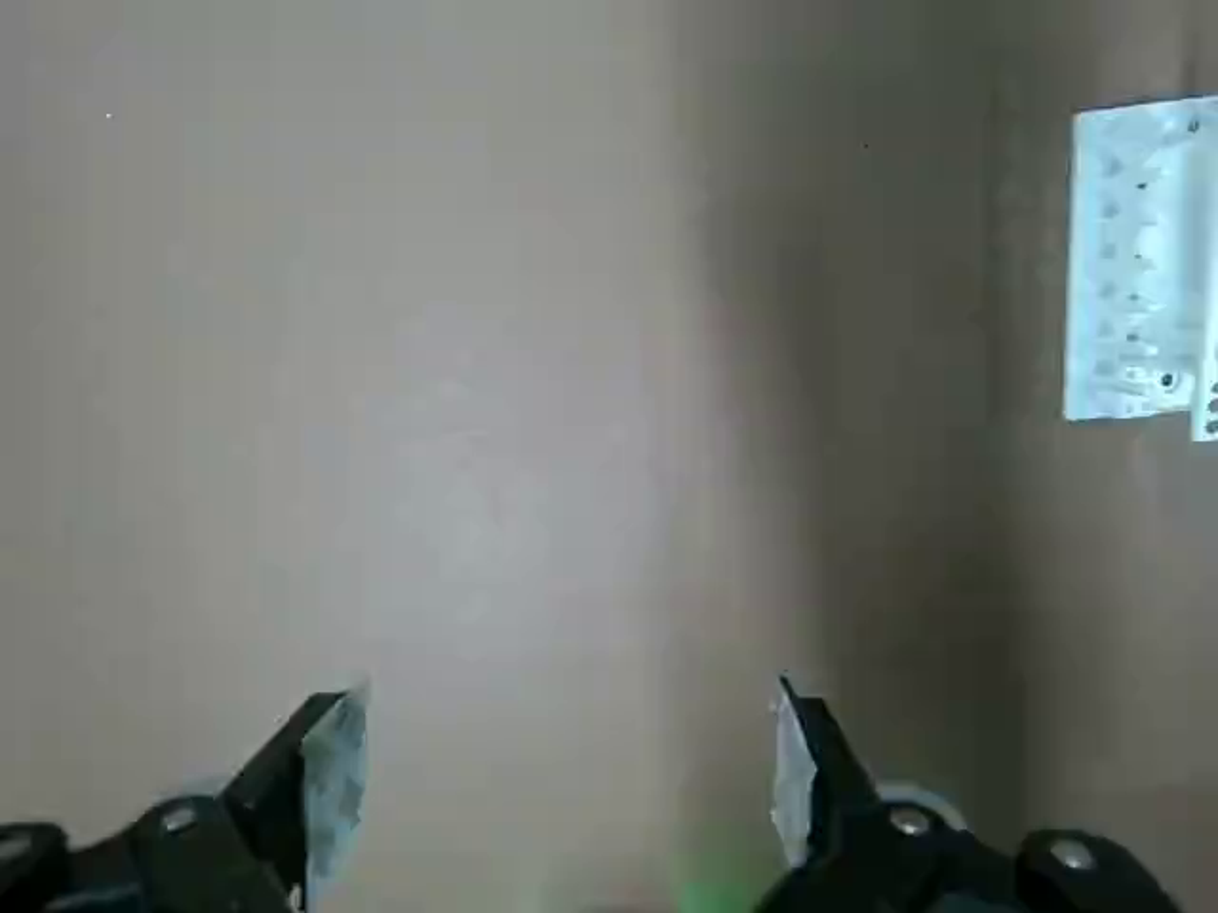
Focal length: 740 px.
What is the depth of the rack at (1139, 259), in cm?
52.3
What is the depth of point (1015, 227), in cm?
53.7
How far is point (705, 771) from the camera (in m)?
0.646
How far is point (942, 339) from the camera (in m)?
0.557
